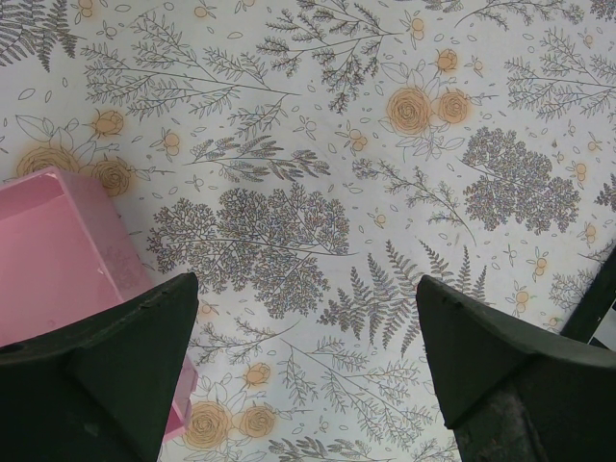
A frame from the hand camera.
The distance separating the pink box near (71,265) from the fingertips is 8.1 inches.
